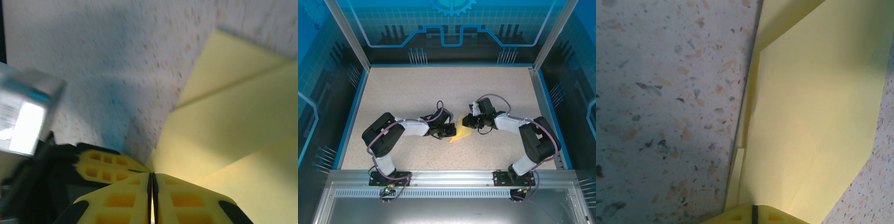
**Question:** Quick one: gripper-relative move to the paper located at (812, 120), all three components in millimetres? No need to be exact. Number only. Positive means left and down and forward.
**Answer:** (-25, -30, +29)

